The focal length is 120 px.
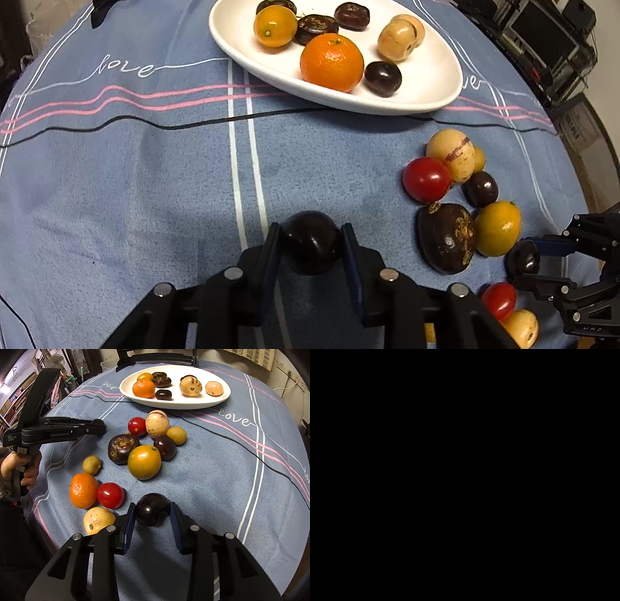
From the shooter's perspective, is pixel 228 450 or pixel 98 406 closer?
pixel 228 450

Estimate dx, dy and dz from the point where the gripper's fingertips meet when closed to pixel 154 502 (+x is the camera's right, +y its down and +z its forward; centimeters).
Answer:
(0.0, -1.1, -1.8)

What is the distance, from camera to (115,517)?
12.0cm

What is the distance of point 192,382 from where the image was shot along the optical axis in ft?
0.542

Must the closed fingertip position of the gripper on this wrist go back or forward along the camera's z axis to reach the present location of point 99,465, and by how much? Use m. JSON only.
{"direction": "forward", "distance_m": 0.029}

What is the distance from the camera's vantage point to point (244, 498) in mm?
116

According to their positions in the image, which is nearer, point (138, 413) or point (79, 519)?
point (79, 519)

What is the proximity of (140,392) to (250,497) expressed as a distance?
25.1 centimetres

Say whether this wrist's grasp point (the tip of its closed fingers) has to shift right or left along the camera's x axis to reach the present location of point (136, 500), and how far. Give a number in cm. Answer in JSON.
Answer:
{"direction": "left", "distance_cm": 2.2}

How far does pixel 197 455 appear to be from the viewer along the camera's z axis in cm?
15.0

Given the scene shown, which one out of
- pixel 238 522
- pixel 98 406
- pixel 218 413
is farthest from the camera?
pixel 98 406

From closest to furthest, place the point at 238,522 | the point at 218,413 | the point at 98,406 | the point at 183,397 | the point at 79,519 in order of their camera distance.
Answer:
1. the point at 238,522
2. the point at 79,519
3. the point at 218,413
4. the point at 183,397
5. the point at 98,406

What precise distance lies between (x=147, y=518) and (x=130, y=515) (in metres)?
0.019

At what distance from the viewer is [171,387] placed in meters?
0.226

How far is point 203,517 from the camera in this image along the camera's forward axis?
0.117m

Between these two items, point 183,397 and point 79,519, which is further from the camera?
point 183,397

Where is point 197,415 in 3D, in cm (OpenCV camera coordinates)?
(7.7, -10.6, 18.1)

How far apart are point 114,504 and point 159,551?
0.071m

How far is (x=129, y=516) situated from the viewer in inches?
3.63

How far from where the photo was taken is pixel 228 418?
170 mm

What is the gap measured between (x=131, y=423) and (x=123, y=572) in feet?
0.649

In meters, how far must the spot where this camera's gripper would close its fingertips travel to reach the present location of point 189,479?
0.054

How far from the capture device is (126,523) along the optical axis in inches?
3.28

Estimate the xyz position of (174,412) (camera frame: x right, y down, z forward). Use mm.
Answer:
(38, -115, 192)

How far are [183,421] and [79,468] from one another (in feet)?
0.613

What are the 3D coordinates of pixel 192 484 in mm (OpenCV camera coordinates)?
(46, 10, 135)

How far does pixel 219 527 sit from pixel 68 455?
0.889ft
